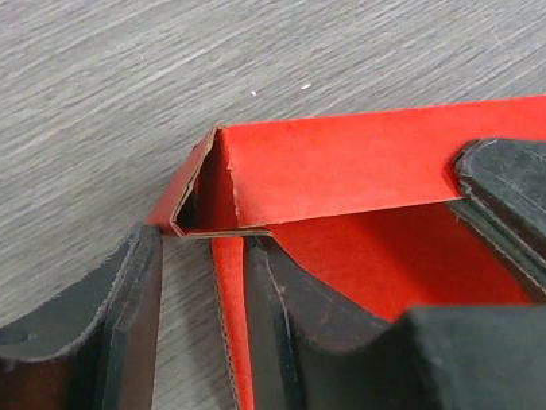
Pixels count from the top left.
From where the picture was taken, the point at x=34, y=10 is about 19.0cm away.
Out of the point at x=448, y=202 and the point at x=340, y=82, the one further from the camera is the point at x=340, y=82.
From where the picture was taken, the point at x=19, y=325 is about 7.7cm away.
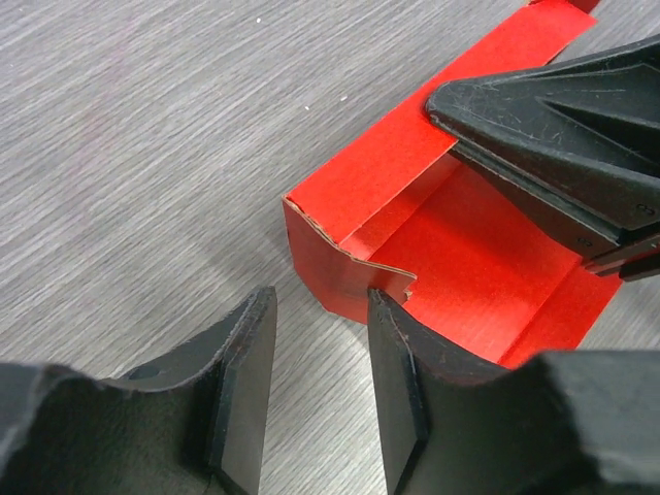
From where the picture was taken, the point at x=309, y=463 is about 18.4cm away.
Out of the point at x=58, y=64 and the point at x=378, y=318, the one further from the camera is the point at x=58, y=64.
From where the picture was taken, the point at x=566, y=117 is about 13.0cm away.
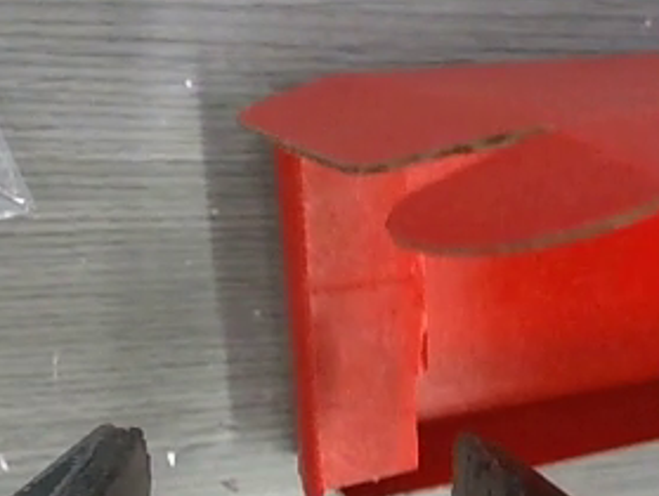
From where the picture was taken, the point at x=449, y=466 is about 19.9cm away.
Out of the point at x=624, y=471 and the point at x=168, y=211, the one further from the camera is the point at x=624, y=471.
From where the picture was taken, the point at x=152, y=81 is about 18.5cm away.
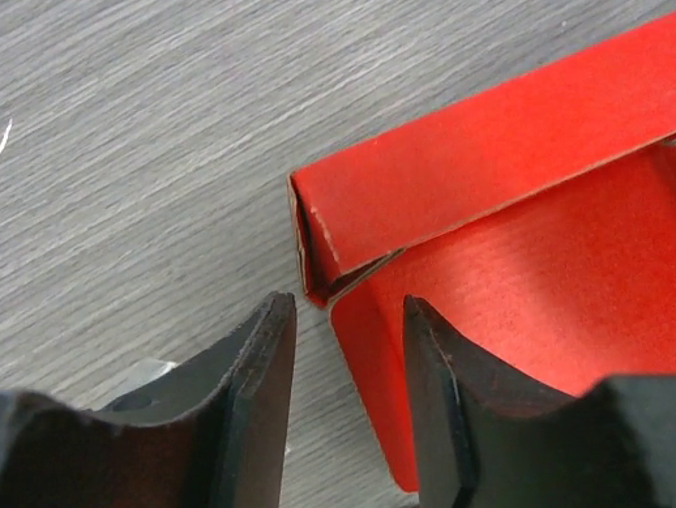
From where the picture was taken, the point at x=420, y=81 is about 18.5cm away.
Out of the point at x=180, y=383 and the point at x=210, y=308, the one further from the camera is the point at x=210, y=308.
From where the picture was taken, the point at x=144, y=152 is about 19.1cm away.
